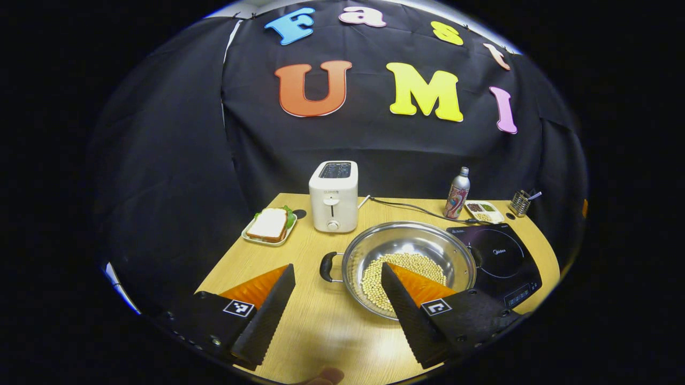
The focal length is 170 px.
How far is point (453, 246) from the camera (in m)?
0.302
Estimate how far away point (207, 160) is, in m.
0.507
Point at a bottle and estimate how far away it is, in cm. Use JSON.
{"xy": [457, 187], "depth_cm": 42.5}
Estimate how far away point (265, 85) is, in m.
0.503
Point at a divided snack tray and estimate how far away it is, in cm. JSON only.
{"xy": [484, 211], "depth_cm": 45.7}
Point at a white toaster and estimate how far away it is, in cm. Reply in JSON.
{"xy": [333, 195], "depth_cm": 39.0}
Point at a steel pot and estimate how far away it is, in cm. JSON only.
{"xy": [406, 243], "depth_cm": 36.1}
